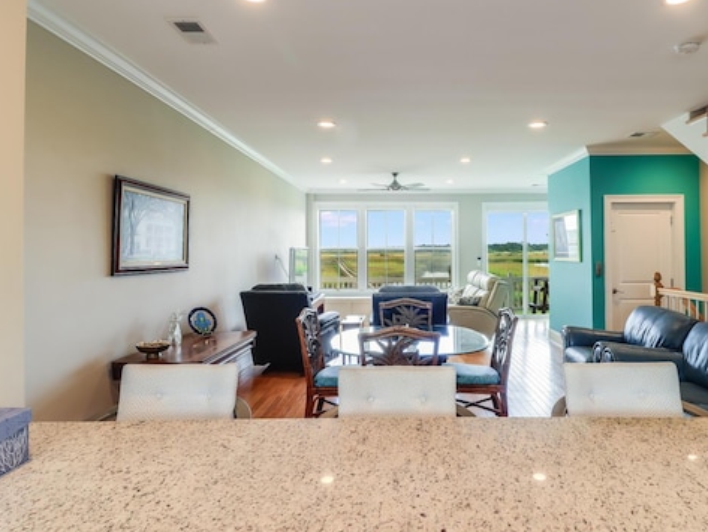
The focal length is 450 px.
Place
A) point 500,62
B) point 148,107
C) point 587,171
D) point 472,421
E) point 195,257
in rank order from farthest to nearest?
point 587,171
point 195,257
point 148,107
point 500,62
point 472,421

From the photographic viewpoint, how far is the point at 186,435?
1222 mm

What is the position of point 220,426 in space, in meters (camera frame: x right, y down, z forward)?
(-0.35, 0.43, 1.27)

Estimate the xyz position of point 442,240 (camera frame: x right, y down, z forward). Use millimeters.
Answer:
(1840, -526, 9099)

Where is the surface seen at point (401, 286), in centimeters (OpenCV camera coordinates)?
(73, 31, 666)

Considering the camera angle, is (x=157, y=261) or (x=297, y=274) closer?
(x=157, y=261)

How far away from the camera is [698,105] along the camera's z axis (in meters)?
3.56

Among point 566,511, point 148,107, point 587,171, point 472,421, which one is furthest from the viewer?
point 587,171

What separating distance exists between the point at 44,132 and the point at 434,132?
10.9 ft

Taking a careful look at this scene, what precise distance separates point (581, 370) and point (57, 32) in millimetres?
3096

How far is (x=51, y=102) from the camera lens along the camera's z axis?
8.64 ft

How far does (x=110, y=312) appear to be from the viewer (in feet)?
10.4

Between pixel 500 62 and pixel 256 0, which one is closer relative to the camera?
pixel 256 0

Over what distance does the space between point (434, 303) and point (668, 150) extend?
3.39 metres

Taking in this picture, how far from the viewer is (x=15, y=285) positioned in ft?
4.71

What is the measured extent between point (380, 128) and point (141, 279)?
2571 mm

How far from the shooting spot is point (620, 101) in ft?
11.5

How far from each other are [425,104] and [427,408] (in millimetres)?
2965

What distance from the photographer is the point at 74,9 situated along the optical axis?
8.18 feet

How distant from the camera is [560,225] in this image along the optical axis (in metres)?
6.05

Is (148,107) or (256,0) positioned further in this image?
(148,107)

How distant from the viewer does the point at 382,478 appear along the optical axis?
929 mm

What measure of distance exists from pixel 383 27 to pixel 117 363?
2.69 meters
